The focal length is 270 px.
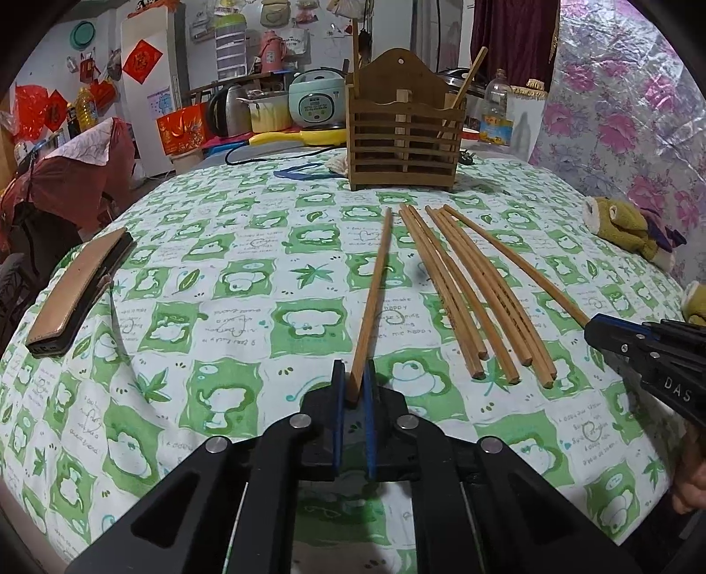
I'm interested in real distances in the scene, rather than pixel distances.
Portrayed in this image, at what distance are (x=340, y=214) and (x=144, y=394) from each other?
0.749 ft

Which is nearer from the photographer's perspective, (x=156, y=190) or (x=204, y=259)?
(x=204, y=259)

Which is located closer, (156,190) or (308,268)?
(308,268)

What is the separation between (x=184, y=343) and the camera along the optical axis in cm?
13.8

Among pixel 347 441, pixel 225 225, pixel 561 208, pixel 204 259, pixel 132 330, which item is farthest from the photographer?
pixel 561 208

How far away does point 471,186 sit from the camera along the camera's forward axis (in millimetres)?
352

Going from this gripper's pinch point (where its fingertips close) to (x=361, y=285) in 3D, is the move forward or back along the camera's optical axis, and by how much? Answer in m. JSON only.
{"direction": "forward", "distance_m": 0.051}

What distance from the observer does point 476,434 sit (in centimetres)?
10.3

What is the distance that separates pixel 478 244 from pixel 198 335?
0.235 meters

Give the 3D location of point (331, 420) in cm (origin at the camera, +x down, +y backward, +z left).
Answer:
(3.8, -8.0, 0.7)

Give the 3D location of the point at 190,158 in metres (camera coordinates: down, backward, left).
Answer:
(-0.989, -1.451, 1.144)

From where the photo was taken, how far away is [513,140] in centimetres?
75.8

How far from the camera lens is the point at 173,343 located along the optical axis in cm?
13.8

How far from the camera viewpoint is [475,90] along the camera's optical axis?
0.667 m

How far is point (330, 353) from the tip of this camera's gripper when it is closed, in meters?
0.016

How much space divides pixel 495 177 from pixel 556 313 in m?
0.359

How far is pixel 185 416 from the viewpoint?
0.104m

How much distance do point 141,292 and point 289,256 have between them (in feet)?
0.429

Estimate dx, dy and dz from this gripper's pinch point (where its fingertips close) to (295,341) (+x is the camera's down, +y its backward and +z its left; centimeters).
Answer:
(-1.3, -1.4, 3.2)

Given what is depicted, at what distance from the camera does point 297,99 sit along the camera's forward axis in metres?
0.703

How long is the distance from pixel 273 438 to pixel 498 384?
0.113 metres

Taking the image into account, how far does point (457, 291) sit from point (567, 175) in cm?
74.4

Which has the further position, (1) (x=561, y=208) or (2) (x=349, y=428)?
(1) (x=561, y=208)

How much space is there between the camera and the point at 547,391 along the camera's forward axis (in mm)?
116

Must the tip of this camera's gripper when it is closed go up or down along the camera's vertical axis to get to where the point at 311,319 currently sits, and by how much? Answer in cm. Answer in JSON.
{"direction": "up", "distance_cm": 2.4}

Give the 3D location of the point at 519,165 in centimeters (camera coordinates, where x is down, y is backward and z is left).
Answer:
(-33.4, -52.1, -40.9)

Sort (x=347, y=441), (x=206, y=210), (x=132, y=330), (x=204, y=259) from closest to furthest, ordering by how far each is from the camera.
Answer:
(x=347, y=441)
(x=132, y=330)
(x=204, y=259)
(x=206, y=210)
